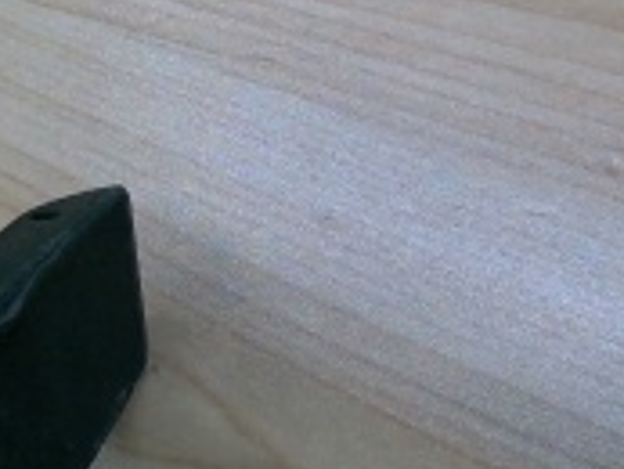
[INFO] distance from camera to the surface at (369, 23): 5in
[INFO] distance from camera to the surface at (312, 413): 4in
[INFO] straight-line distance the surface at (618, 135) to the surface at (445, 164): 1in
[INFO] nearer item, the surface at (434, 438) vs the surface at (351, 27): the surface at (434, 438)
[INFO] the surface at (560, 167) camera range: 4in
